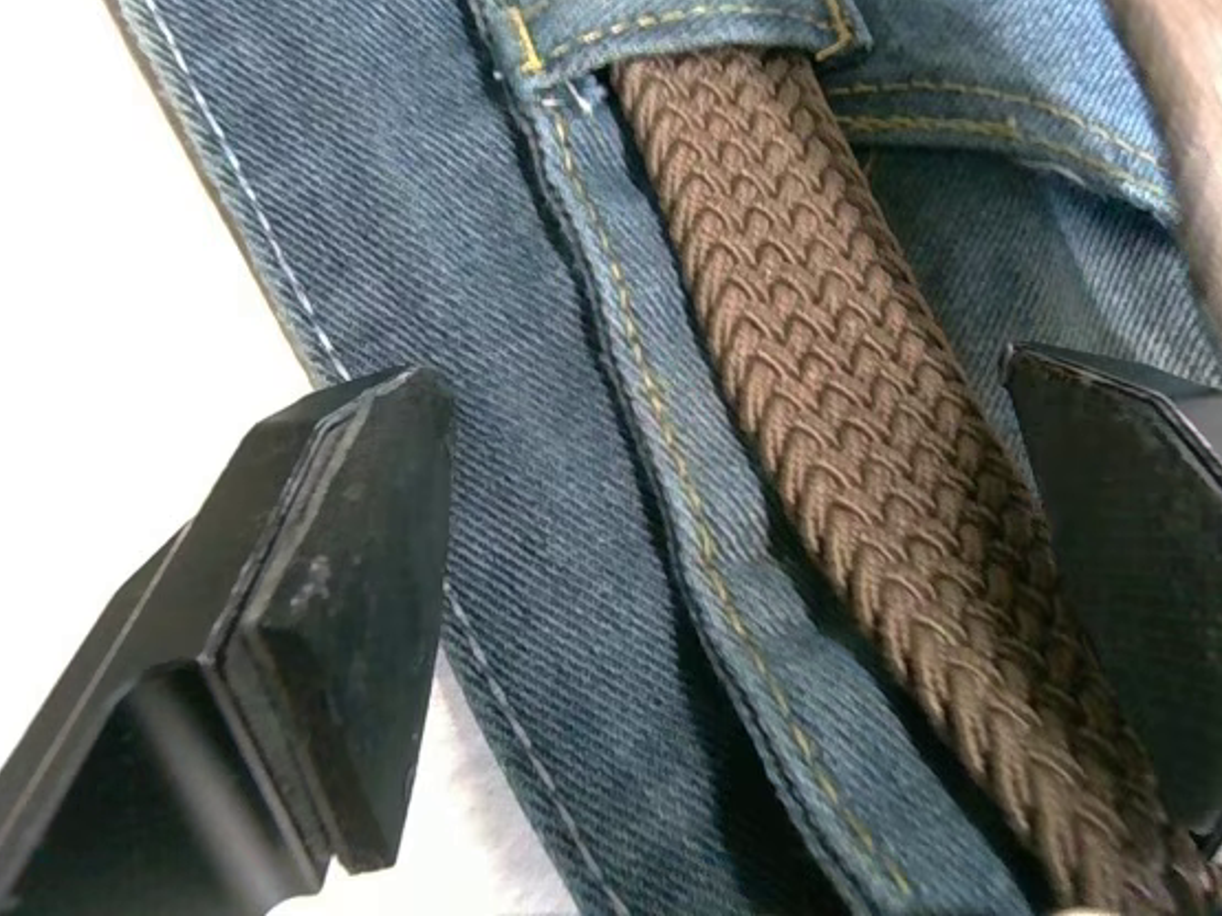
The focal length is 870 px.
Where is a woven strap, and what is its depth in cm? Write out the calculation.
Position in the image: (912, 509)
Endpoints: (812, 558), (1003, 452)
Apparent span = sqrt((1003 - 812)^2 + (558 - 452)^2) = 218 px
True span ≈ 2.5 cm
Depth = focal length * true span / apparent span = 870 * 2.5 / 218 = 10.0 cm
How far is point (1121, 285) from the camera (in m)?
0.108
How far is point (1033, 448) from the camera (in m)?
0.093
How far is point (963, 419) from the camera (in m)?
0.098
